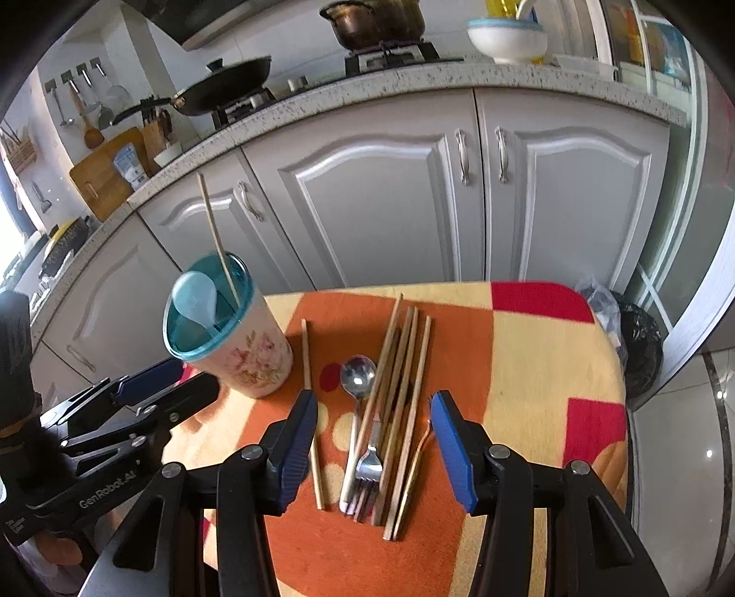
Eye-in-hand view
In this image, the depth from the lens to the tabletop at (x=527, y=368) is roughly 250mm.
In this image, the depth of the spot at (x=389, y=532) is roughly 191mm.
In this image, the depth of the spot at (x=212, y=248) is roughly 673mm.
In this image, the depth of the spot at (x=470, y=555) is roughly 164mm.
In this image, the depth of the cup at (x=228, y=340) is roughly 232mm.
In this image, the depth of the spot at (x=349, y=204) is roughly 531mm.
